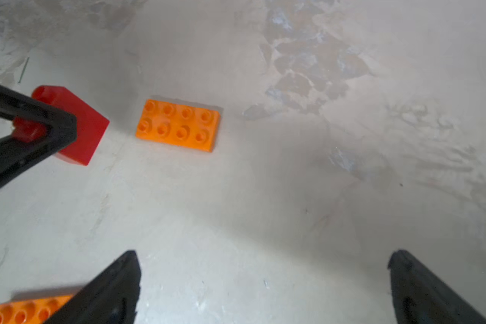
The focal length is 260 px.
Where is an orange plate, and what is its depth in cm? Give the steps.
Pixel: (170, 123)
Edges: (140, 117), (215, 132)
Size in pixels = √((215 − 140)² + (132 − 117)²) = 76 px
True size ≈ 6.5 cm
Distance = focal length × true size ÷ size in pixels = 260 × 6.5 ÷ 76 = 22.2 cm
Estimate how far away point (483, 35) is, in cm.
23.0
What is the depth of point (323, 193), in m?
0.196
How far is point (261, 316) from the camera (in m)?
0.175
